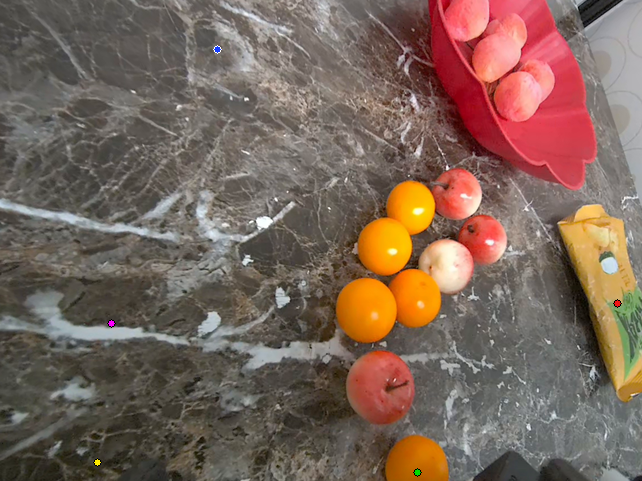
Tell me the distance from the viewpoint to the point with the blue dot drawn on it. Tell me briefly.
About 227 mm from the camera.

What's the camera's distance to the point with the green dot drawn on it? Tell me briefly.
Maybe 181 mm.

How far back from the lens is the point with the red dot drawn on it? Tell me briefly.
378 mm.

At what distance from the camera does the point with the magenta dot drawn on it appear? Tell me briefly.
158 mm.

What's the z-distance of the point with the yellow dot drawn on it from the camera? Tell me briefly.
It's 142 mm away.

